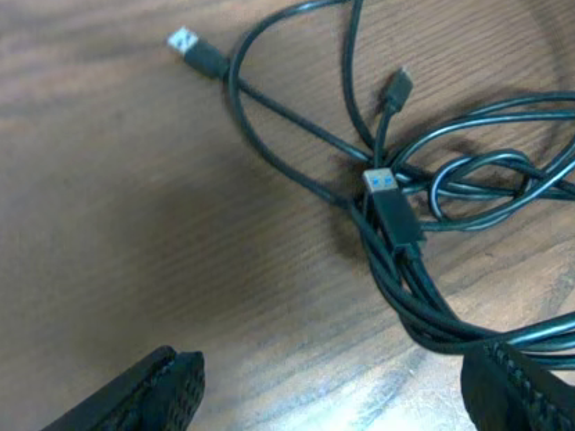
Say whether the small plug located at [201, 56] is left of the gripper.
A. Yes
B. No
A. Yes
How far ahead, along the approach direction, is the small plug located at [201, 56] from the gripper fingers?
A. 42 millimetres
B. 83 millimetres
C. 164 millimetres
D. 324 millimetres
C. 164 millimetres
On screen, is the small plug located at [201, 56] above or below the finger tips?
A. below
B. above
B. above
